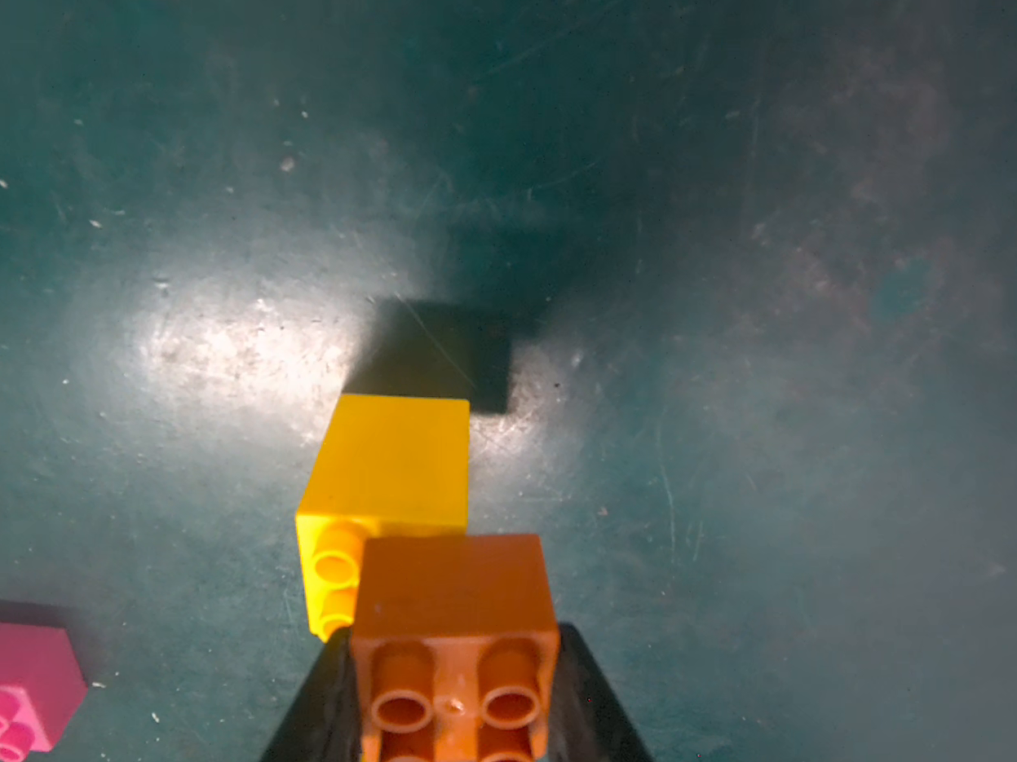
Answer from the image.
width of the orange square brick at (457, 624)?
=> Roughly 3.0 centimetres.
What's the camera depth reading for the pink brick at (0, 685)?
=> That's 16.3 centimetres.
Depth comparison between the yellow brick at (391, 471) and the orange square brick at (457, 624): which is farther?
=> The yellow brick is farther.
